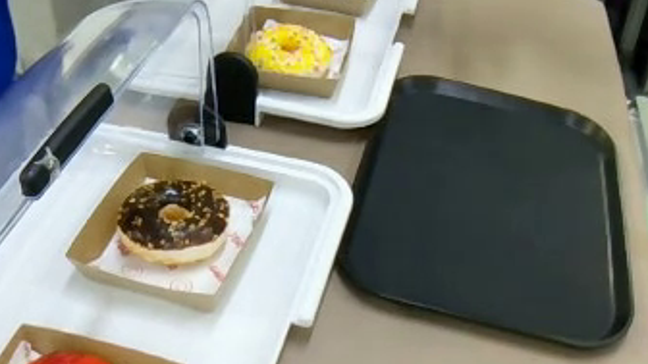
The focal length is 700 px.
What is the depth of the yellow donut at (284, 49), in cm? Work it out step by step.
Physical size ≈ 9.3 cm
Opposite edges: (248, 42), (330, 56)
Size in pixels = √((330 - 248)² + (56 - 42)²) = 83 px
Distance from the camera = focal length · physical size / size in pixels = 700 · 9.3 / 83 = 78.4 cm
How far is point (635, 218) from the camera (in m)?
0.620
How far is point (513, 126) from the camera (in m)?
0.715
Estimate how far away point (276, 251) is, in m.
0.586
